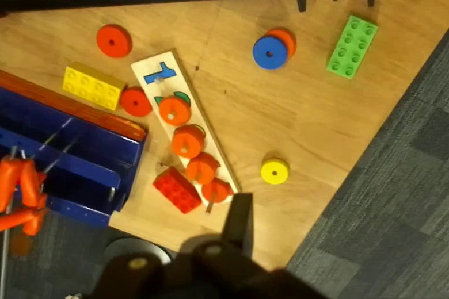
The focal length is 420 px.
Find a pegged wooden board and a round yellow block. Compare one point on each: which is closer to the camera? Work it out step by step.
Pegged wooden board: at (162, 80), depth ≈ 49.2 cm
Round yellow block: at (275, 168), depth ≈ 54.9 cm
Depths: 49.2 < 54.9
Closer to the camera: pegged wooden board
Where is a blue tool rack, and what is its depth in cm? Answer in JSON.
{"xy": [91, 175], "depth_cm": 48.9}
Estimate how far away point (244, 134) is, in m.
0.54
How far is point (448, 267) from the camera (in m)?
1.82
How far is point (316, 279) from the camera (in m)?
1.93
